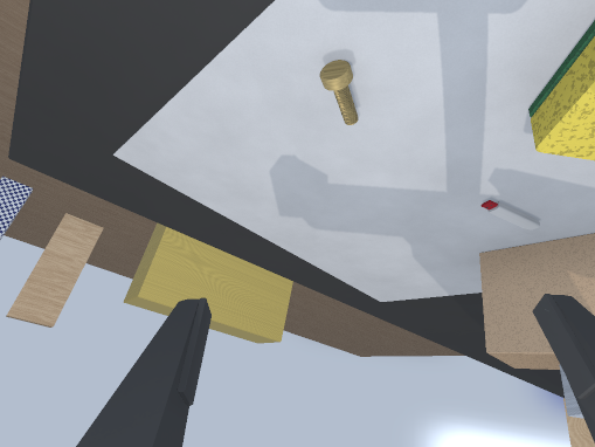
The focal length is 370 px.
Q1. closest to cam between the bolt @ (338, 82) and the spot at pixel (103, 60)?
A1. The bolt @ (338, 82)

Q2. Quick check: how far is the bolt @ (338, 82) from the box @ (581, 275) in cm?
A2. ~22.6 centimeters

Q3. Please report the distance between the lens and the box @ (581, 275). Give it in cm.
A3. ~25.4 centimeters

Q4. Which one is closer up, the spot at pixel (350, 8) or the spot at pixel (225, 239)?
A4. The spot at pixel (350, 8)

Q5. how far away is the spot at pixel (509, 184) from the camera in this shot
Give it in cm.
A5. ~23.0 centimeters

